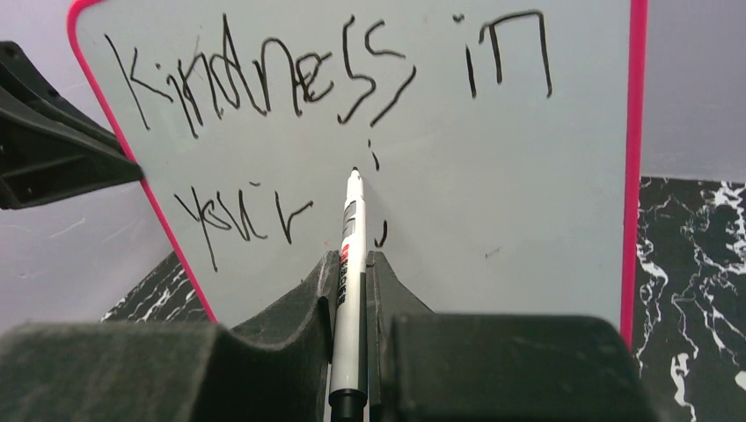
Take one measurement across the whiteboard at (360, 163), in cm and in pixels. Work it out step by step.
Real span ≈ 29.2 cm
Endpoints: (140, 163), (638, 163)
Span in pixels = 638 - 140 = 498 px
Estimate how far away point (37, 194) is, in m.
0.26
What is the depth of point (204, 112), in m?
0.23
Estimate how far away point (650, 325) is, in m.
0.39
